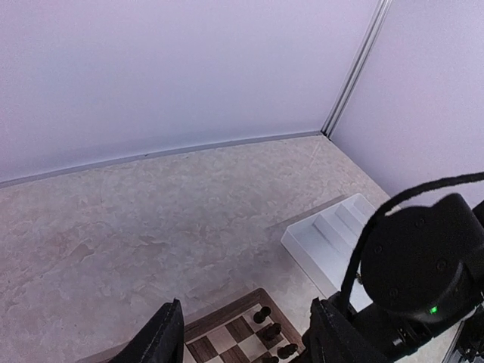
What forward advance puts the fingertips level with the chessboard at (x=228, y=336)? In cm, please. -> around 12.7 cm
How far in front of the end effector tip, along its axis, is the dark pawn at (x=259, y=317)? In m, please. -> around 0.153 m
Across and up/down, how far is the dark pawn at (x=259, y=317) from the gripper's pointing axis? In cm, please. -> 2.2 cm to the right, 22.1 cm down
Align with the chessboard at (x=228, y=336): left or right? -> left
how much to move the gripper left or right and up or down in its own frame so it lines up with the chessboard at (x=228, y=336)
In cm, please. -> 2.0 cm to the left, 22.9 cm down
